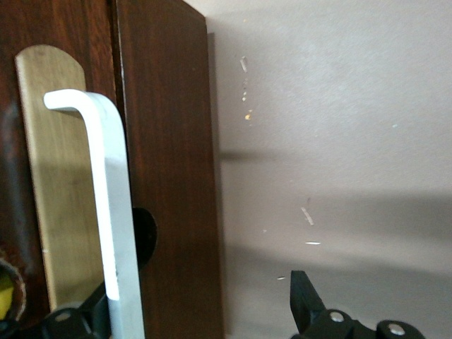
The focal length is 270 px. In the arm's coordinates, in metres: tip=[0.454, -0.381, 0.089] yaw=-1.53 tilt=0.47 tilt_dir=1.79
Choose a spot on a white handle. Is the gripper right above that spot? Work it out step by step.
White handle: at (99, 113)
Where the gripper would land: (265, 223)
Error right in the picture ≈ -0.018 m
Error up in the picture ≈ 0.095 m
Picture right, in the arm's axes = (cos(yaw), sin(yaw)) = (cos(-1.53), sin(-1.53)) = (0.041, -0.999)
Picture up, in the arm's axes = (-sin(yaw), cos(yaw)) = (0.999, 0.041)
Move = error right × picture right + error up × picture up = -0.018 × (0.041, -0.999) + 0.095 × (0.999, 0.041) = (0.094, 0.022) m
Goal = tip + move = (0.454, -0.381) + (0.094, 0.022) = (0.548, -0.359) m
Distance to move = √(0.094² + 0.022²) = 0.097 m
Lined up (within 0.02 m)? 0.097 ≥ 0.02, so no
